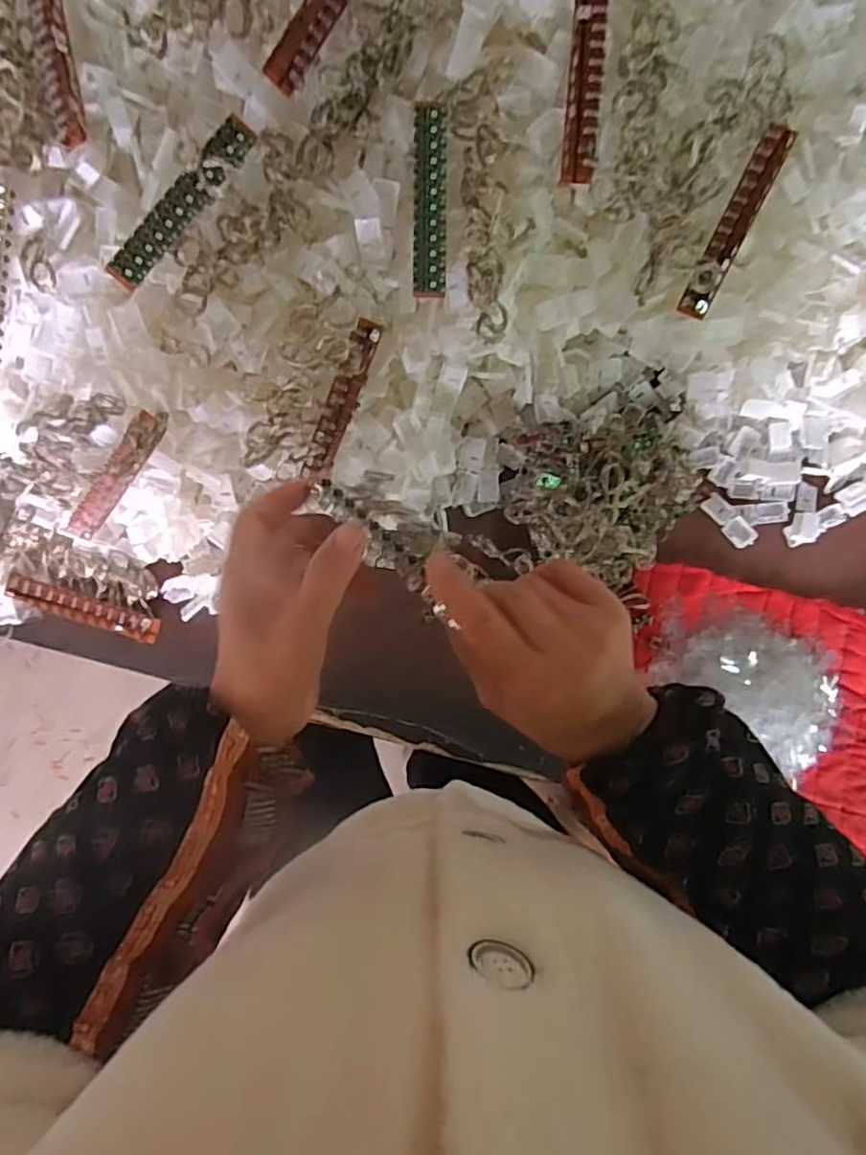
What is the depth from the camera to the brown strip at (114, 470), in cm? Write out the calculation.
Edges: (156, 413), (78, 537)
Actual size across the line of sight ≈ 11.0 cm
Apparent size = √((156 - 78)² + (537 - 413)²) = 146 px
Focal length ≈ 630 px
Distance from the camera = focal length × actual size / apparent size = 630 × 11.0 / 146 = 47.5 cm
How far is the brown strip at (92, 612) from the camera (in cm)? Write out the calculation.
Edges: (6, 588), (159, 629)
Actual size across the line of sight ≈ 13.5 cm
Apparent size = √((159 - 6)² + (629 - 588)²) = 158 px
Distance from the camera = focal length × actual size / apparent size = 630 × 13.5 / 158 = 53.8 cm
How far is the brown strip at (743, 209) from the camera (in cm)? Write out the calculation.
Edges: (784, 125), (688, 317)
Actual size across the line of sight ≈ 15.2 cm
Apparent size = √((784 - 688)² + (317 - 125)²) = 215 px
Distance from the camera = focal length × actual size / apparent size = 630 × 15.2 / 215 = 44.5 cm
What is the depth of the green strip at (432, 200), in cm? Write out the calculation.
Edges: (431, 102), (429, 298)
Actual size across the line of sight ≈ 13.0 cm
Apparent size = √((431 - 429)² + (298 - 102)²) = 196 px
Distance from the camera = focal length × actual size / apparent size = 630 × 13.0 / 196 = 41.8 cm
